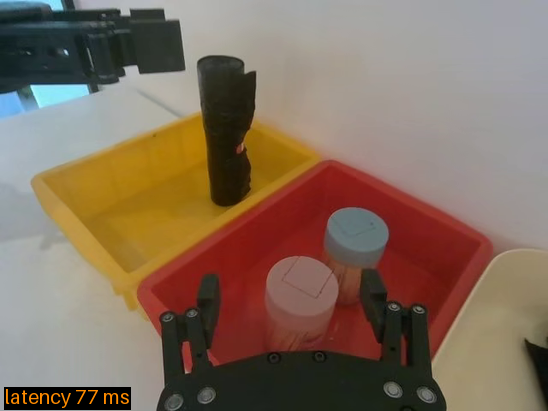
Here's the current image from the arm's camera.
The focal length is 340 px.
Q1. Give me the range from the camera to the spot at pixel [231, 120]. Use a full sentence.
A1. The camera's distance to the spot at pixel [231, 120] comes out to 11.6 inches.

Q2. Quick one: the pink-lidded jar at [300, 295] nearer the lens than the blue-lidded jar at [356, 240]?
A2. Yes.

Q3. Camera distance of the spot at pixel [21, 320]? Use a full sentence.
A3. The camera is separated from the spot at pixel [21, 320] by 10.9 inches.

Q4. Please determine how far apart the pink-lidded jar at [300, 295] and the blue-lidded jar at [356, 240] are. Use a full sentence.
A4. As the crow flies, the pink-lidded jar at [300, 295] to the blue-lidded jar at [356, 240] is 2.4 inches.

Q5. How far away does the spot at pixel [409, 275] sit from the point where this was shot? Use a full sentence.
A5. From the lens, the spot at pixel [409, 275] is about 12.3 inches away.

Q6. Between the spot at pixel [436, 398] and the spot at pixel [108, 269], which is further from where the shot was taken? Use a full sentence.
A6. Ranking the spot at pixel [108, 269] and the spot at pixel [436, 398] by depth, the farther comes out as the spot at pixel [108, 269].

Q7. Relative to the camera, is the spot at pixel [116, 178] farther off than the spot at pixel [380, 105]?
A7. Yes.

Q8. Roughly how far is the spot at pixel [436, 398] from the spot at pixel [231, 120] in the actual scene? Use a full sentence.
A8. The segment joining the spot at pixel [436, 398] and the spot at pixel [231, 120] has a length of 9.9 inches.

